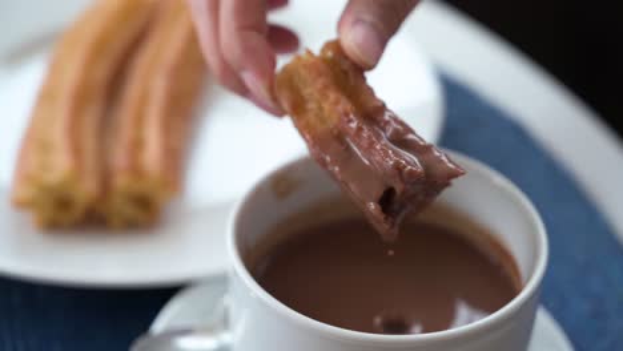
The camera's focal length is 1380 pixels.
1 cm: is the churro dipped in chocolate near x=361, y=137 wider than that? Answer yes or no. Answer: Yes
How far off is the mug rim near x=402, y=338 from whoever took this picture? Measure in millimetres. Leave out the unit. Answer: 343
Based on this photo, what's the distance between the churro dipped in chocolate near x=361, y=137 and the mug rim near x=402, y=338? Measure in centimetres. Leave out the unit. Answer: 5.8
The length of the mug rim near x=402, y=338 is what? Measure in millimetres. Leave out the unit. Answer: 81
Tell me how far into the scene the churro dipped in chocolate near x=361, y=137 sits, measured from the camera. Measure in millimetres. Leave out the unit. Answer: 369
